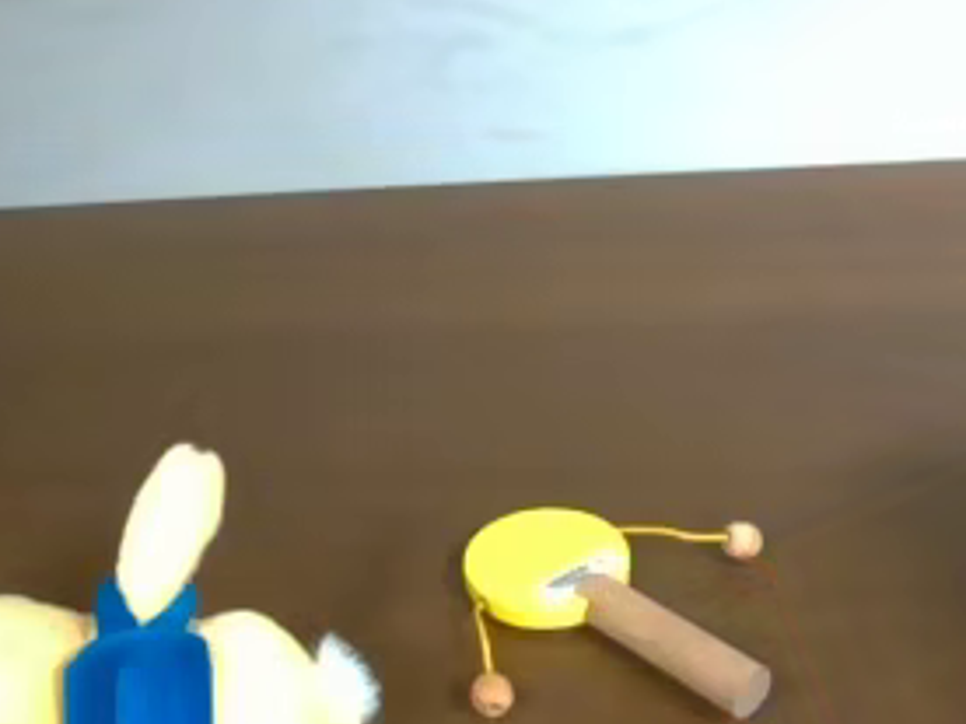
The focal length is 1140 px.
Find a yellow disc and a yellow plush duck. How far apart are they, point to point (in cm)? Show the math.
Yellow disc: at (533, 547), depth ≈ 34.7 cm
Yellow plush duck: at (131, 718), depth ≈ 26.1 cm
Offset across the image ≈ 11.4 cm
Depth offset = 34.7 - 26.1 = 8.6 cm
Straight-line distance = sqrt(offset across the image^2 + depth offset^2) = sqrt(11.4^2 + 8.6^2) = 14.3 cm
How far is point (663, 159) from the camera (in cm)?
58.7
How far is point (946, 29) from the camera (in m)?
0.527
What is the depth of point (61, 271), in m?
0.584
